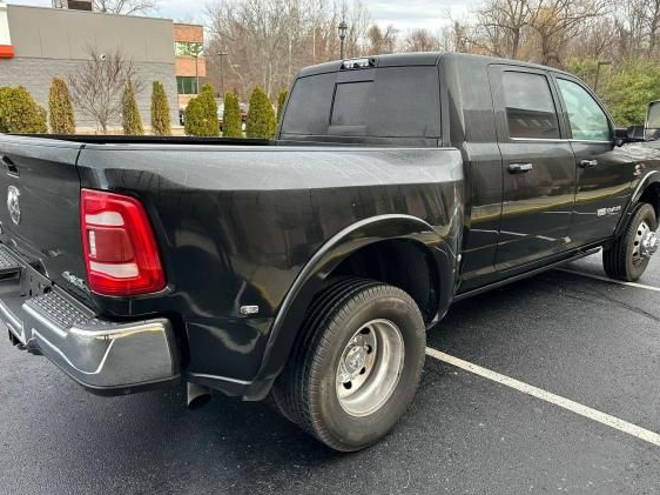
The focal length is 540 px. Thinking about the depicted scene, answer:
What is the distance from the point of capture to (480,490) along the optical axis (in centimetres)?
238

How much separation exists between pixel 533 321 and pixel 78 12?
28586mm

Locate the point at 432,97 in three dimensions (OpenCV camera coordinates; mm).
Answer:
(610, -892, 3228)

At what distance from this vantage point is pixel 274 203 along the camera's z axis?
7.02 ft

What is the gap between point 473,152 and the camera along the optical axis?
321 centimetres

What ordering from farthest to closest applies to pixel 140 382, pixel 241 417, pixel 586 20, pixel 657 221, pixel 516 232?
pixel 586 20
pixel 657 221
pixel 516 232
pixel 241 417
pixel 140 382

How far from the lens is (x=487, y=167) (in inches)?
129

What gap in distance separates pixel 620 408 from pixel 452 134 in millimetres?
1832

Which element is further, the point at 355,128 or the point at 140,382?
the point at 355,128

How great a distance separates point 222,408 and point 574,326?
2.86m

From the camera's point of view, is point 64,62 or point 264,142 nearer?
point 264,142

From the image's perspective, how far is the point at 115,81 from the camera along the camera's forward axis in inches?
798

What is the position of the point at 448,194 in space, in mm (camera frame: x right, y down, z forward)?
(645, -289, 2970)

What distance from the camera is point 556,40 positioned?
31.6 meters

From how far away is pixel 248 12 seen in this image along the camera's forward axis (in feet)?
126

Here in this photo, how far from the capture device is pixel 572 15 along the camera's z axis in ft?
103

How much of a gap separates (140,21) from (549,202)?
2957 cm

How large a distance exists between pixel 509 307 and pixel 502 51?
33.3 metres

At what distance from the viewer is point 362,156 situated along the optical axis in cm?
258

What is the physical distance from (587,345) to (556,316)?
581mm

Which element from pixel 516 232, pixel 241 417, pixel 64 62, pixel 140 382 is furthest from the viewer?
pixel 64 62

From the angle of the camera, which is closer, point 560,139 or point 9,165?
point 9,165

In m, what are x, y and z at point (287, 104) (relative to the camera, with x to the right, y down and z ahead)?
(-0.35, -1.16, 4.40)
